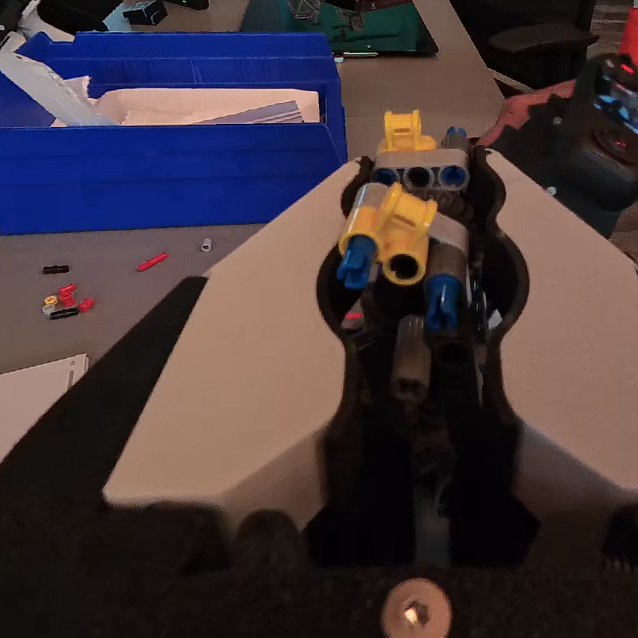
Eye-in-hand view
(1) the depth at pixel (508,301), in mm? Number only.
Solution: 99
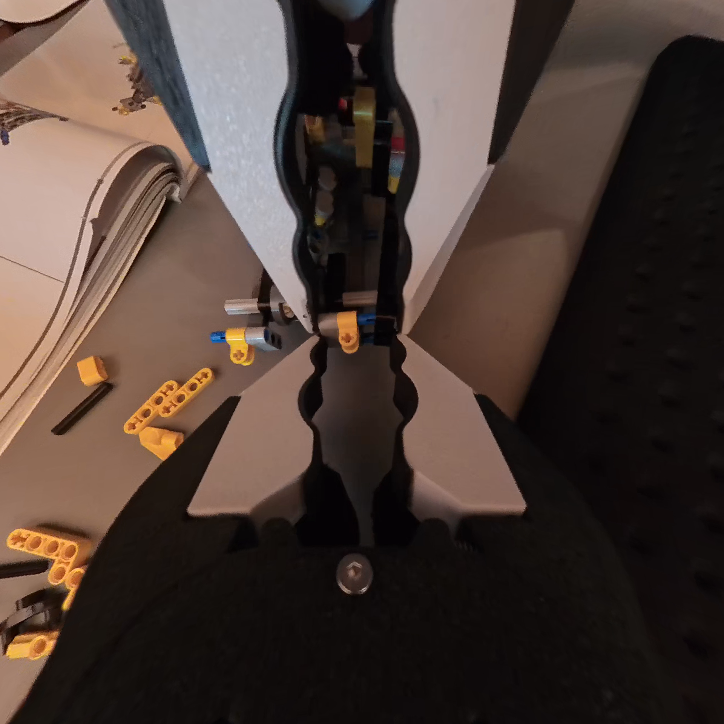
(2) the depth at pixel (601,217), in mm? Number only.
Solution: 192
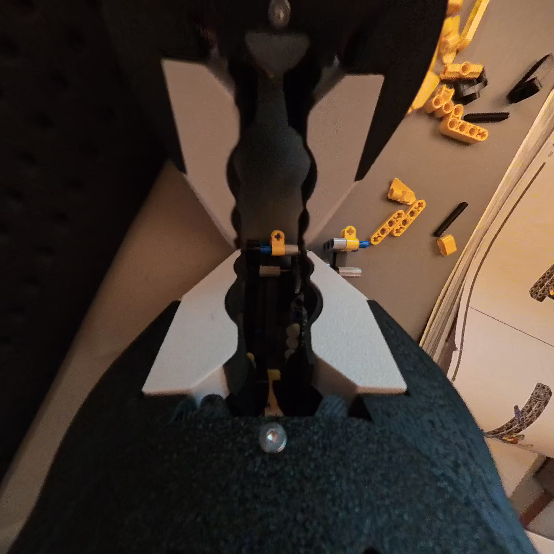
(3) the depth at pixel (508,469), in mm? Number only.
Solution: 243
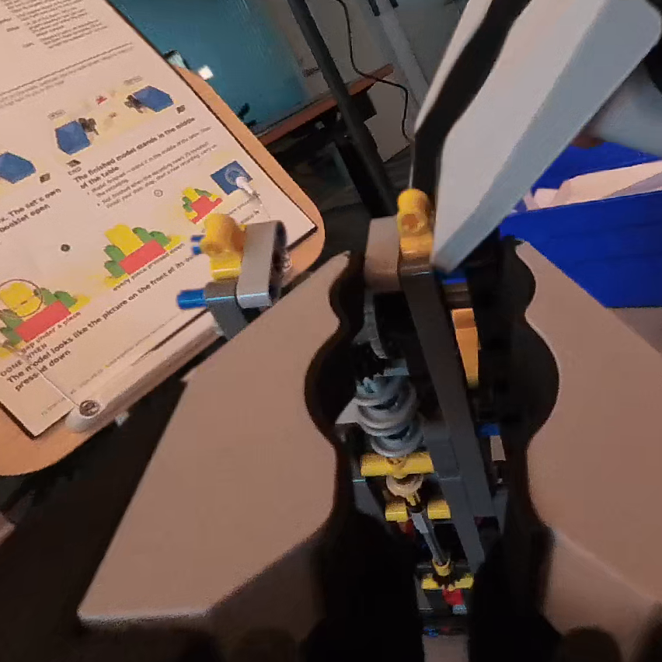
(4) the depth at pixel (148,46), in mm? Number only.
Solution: 600
